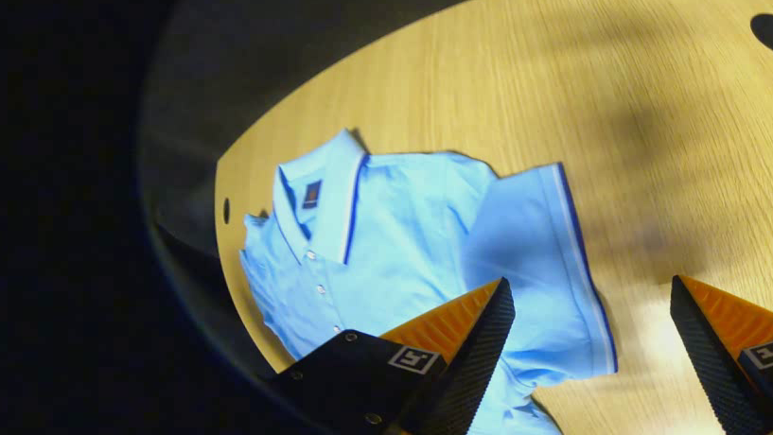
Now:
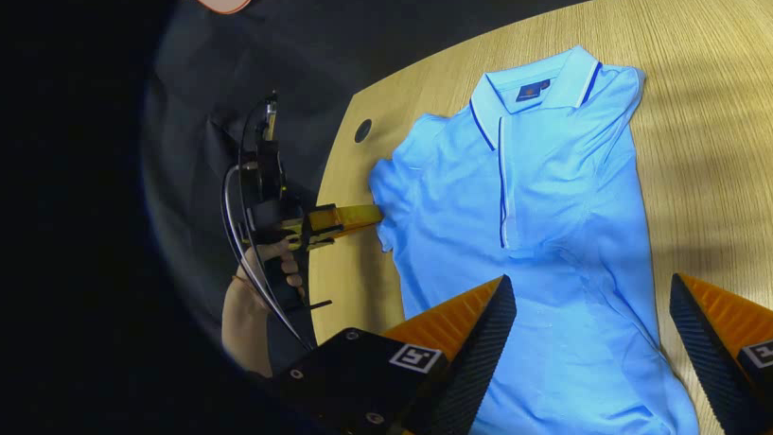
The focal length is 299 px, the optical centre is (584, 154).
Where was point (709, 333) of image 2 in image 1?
on the gripper
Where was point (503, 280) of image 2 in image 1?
on the gripper
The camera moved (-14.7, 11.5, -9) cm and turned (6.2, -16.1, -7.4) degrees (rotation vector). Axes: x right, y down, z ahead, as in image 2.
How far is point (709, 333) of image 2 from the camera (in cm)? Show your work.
In image 1: it moves with the camera, so can't triangulate
Depth by eye: about 8.2 cm
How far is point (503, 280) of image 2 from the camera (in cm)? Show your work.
In image 1: it moves with the camera, so can't triangulate
Depth by eye: about 13.7 cm
